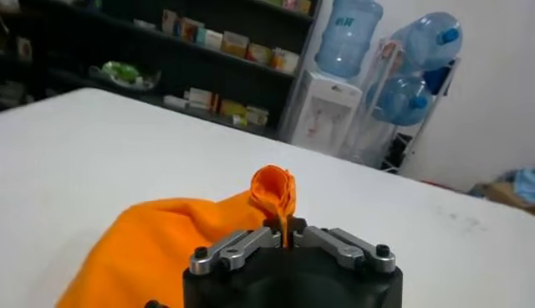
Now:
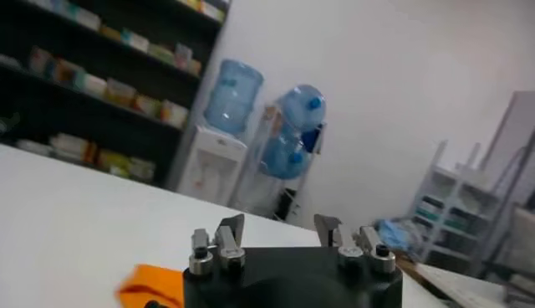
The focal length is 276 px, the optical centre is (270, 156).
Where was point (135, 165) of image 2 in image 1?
[252, 112]
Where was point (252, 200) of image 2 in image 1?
[362, 146]
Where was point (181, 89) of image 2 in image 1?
[291, 34]
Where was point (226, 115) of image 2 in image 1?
[339, 59]
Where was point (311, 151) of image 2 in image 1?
[436, 92]
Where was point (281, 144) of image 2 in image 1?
[399, 86]
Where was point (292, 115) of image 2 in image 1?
[416, 52]
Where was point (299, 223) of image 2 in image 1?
[410, 172]
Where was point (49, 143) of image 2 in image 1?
[184, 96]
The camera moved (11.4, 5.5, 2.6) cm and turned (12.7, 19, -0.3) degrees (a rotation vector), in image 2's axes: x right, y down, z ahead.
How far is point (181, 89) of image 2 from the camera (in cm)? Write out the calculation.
Same point in image 1: (291, 34)
Lens distortion: small
With the camera's turn undone = (291, 34) rotated by (-12.7, -19, 0.3) degrees = (200, 100)
Parallax in x = 200 − 181 = 19 px
Pixels from centre = 200 − 270 = -70 px
Depth = (focal length × move right − pixels from centre × move ahead) / parallax = (276 × 11.4 − (-70) × 2.6) / 19 = (3146.4 − (-182)) / 19 = 3328.4 / 19 = 175.2 cm
